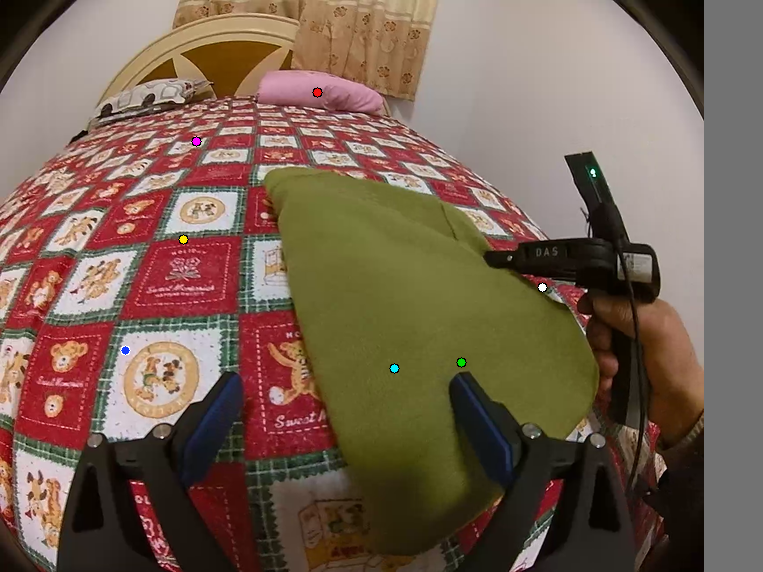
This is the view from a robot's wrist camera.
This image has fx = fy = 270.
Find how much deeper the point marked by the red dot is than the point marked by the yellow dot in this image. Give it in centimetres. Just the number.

62.2

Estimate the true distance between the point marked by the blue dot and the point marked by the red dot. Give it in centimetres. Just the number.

111.2

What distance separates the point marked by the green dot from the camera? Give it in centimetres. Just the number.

12.3

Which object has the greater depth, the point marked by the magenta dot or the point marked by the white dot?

point marked by the magenta dot

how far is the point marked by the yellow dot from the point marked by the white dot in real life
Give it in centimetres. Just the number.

40.1

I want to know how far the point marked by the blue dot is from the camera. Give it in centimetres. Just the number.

12.7

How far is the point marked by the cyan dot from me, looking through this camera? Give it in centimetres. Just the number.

11.8

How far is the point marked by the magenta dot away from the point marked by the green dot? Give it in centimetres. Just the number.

58.5

